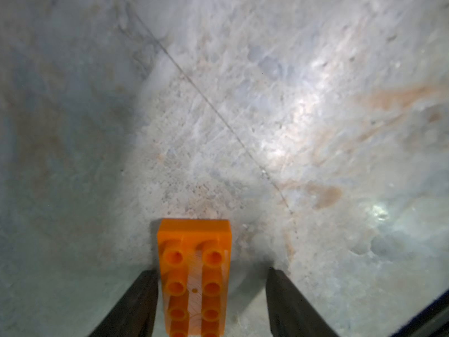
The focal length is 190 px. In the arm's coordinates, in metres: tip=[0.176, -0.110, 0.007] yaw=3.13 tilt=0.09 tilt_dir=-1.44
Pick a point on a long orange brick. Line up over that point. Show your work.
Long orange brick: pixel (194, 277)
Going straight down, the gripper lands at: (210, 278)
Gap right in the picture ~ -0.007 m
Gap up in the picture ~ 0.010 m
Picture right, in the arm's axes = (cos(yaw), sin(yaw)) = (cos(3.13), sin(3.13)) = (-1.000, 0.012)
Picture up, in the arm's axes = (-sin(yaw), cos(yaw)) = (-0.012, -1.000)
Move = gap right * picture right + gap up * picture up = -0.007 * (-1.000, 0.012) + 0.010 * (-0.012, -1.000) = (0.007, -0.010) m
Goal = tip + move = (0.176, -0.110) + (0.007, -0.010) = (0.183, -0.120) m
Length of the move = sqrt(0.007**2 + (-0.010)**2) = 0.012 m
Lined up before moving (within 0.02 m)? 0.012 < 0.02, so yes
